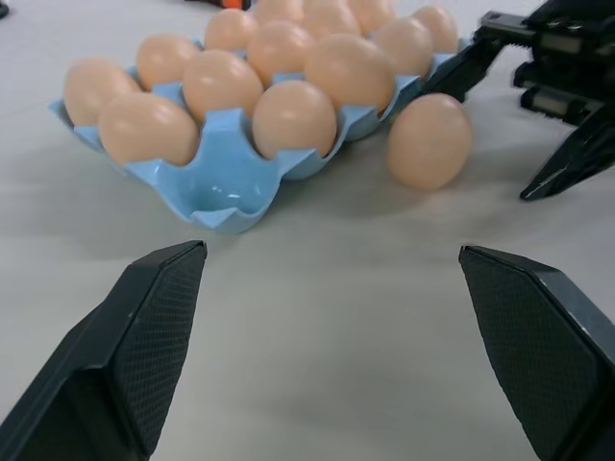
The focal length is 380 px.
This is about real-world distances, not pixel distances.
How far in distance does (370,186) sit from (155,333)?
0.165 metres

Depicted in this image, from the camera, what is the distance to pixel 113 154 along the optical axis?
0.557 feet

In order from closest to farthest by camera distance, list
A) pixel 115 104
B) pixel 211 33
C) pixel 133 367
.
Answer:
pixel 133 367 → pixel 115 104 → pixel 211 33

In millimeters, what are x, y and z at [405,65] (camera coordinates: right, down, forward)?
(58, -97, 219)

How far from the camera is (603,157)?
0.167m

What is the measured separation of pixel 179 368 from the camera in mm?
83

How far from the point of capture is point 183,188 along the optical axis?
173 mm

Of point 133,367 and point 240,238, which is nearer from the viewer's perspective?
point 133,367

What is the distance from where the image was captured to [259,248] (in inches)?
7.49

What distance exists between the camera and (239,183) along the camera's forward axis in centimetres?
18.1

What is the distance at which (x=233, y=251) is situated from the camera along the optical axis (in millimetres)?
189

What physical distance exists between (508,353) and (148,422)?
2.85 inches

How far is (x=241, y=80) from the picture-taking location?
0.191 meters

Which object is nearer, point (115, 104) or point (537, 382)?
point (537, 382)

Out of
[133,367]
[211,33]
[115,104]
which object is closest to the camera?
[133,367]

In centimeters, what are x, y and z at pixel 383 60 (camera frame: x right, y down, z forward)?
(4.1, -9.0, 19.8)

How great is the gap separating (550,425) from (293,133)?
145 mm

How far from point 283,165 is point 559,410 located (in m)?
0.133

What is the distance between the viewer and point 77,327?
2.45 inches

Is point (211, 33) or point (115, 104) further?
point (211, 33)

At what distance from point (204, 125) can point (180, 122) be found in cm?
1.1

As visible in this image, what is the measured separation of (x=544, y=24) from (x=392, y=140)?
0.093 metres

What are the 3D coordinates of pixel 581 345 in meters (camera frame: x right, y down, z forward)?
(0.044, 0.018, 0.060)
